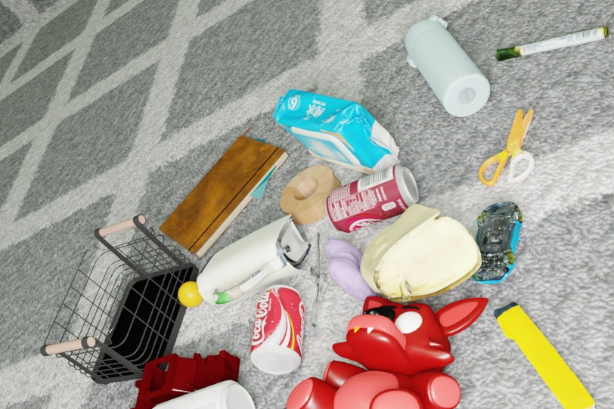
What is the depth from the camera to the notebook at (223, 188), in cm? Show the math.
Opposite edges: (265, 142), (178, 244)
Real size across the view: about 23.5 cm
Apparent size = sqrt((265 - 178)^2 + (244 - 142)^2) = 134 px
Focal length: about 690 px
Distance from the camera = focal length * real size / apparent size = 690 * 23.5 / 134 = 121.0 cm
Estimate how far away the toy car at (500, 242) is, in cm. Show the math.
Opposite edges: (500, 202), (493, 284)
Real size across the view: about 9.2 cm
Apparent size = sqrt((500 - 493)^2 + (284 - 202)^2) = 82 px
Distance from the camera = focal length * real size / apparent size = 690 * 9.2 / 82 = 77.4 cm
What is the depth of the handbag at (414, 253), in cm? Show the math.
Opposite edges: (377, 292), (458, 221)
Real size across the view: about 12.1 cm
Apparent size = sqrt((458 - 377)^2 + (292 - 221)^2) = 108 px
Distance from the camera = focal length * real size / apparent size = 690 * 12.1 / 108 = 77.3 cm
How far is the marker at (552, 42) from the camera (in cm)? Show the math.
Opposite edges: (495, 56), (609, 32)
Real size across the view: about 15.6 cm
Apparent size = sqrt((609 - 495)^2 + (56 - 32)^2) = 116 px
Distance from the camera = focal length * real size / apparent size = 690 * 15.6 / 116 = 92.8 cm
